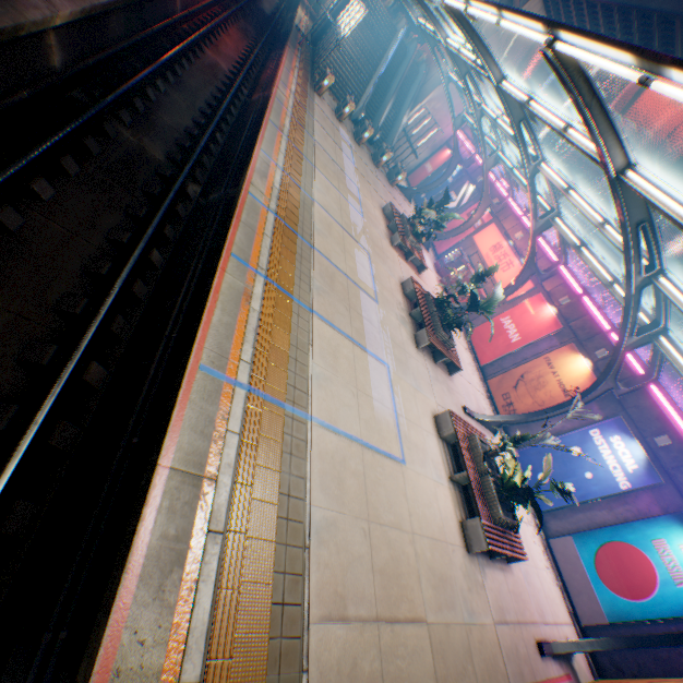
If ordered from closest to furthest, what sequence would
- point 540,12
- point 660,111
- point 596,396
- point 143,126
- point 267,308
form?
point 267,308 → point 143,126 → point 596,396 → point 660,111 → point 540,12

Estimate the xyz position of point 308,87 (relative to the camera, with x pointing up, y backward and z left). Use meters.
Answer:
(15.54, -21.51, 2.03)

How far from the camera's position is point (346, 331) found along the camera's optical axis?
967cm

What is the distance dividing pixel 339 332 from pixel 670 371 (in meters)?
13.5

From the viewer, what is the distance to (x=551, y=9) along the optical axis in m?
26.3

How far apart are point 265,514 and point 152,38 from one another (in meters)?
16.2

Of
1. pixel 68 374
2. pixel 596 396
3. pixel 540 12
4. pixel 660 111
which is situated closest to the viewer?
pixel 68 374

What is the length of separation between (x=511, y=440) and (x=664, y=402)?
668cm

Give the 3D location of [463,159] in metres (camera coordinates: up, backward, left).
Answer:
(15.12, -29.06, -10.14)

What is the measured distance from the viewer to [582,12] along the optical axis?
921 inches

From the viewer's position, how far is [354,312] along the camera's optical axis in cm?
1064

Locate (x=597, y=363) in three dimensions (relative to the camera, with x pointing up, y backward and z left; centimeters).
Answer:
(-98, -1520, -1123)

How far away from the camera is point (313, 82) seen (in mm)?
23378

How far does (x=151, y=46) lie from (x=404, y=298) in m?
12.9

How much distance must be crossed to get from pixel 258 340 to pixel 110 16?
33.2ft

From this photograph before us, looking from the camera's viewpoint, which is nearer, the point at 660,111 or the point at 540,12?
the point at 660,111

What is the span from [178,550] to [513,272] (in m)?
21.2

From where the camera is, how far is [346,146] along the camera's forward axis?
70.6 ft

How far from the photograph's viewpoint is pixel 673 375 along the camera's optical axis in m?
13.2

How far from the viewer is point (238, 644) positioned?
3978 mm

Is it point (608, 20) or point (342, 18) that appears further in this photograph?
point (342, 18)

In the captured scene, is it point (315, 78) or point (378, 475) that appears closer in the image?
point (378, 475)

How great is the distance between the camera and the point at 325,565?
5368 mm
